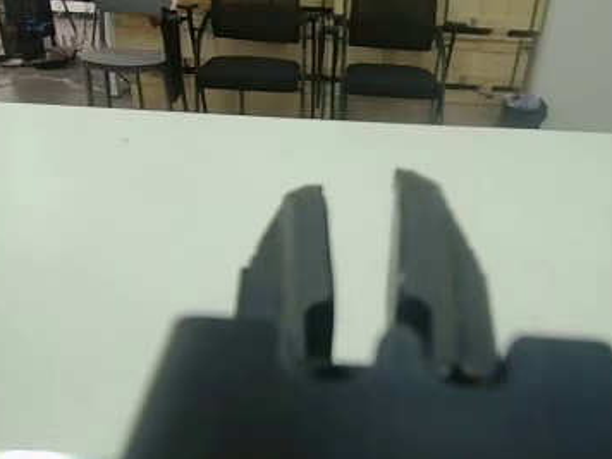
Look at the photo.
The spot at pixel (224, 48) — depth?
2.50 m
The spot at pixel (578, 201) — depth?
0.43 m
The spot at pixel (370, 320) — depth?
0.29 m
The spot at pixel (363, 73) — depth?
2.34 m
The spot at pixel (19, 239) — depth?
0.36 m
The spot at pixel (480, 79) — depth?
2.66 m
